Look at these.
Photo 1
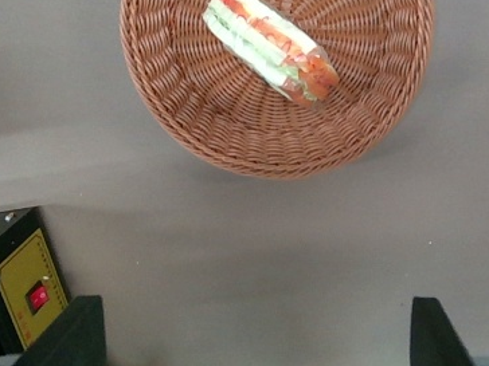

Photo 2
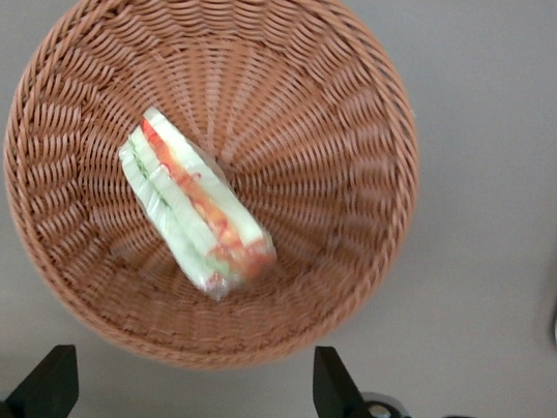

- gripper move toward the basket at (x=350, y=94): 4.0 inches right; 4.8 inches up; 5.9 inches forward
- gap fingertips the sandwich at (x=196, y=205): 3.9 inches
